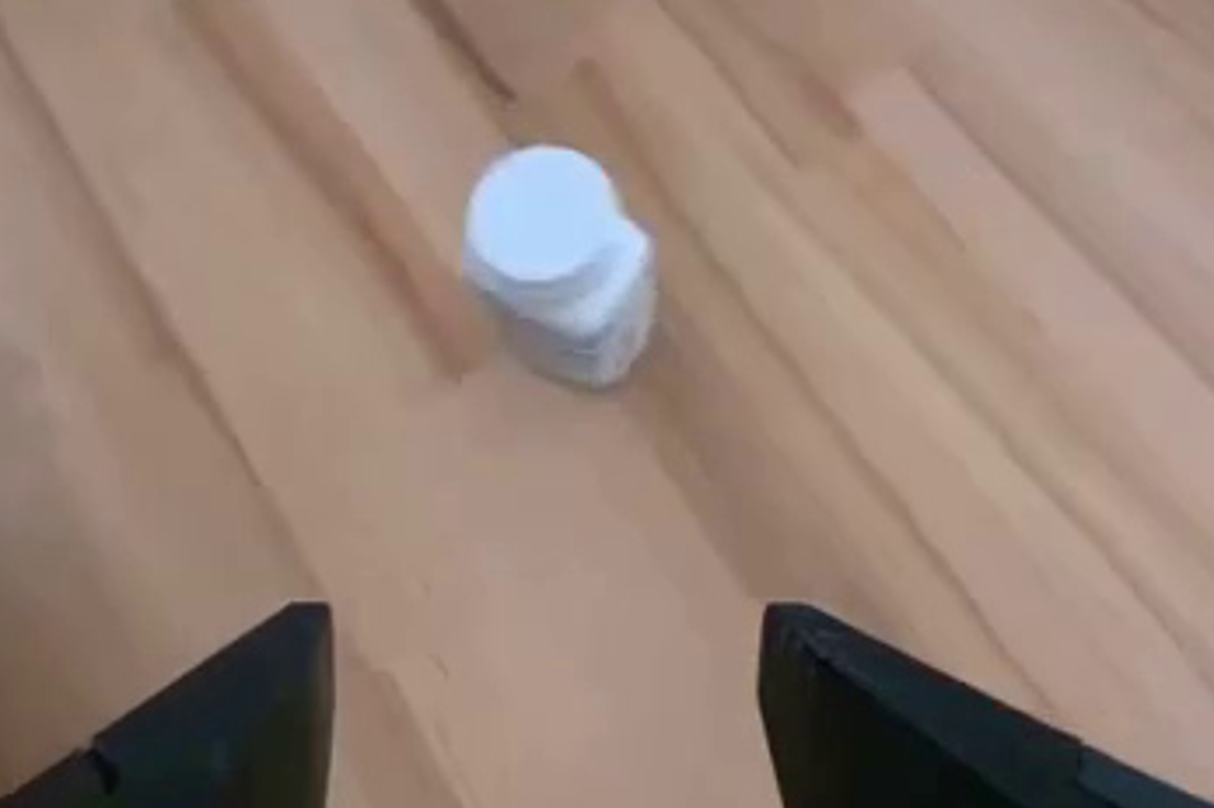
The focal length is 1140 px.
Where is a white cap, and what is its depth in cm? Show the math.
Pixel: (544, 201)
Endpoints: (468, 216), (622, 230)
Apparent size = √((622 − 468)² + (230 − 216)²) = 155 px
Actual size ≈ 4.1 cm
Distance from the camera = focal length × actual size ÷ apparent size = 1140 × 4.1 ÷ 155 = 30.2 cm
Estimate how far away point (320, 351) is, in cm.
39.5
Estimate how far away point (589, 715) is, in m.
0.346
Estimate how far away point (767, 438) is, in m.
0.355
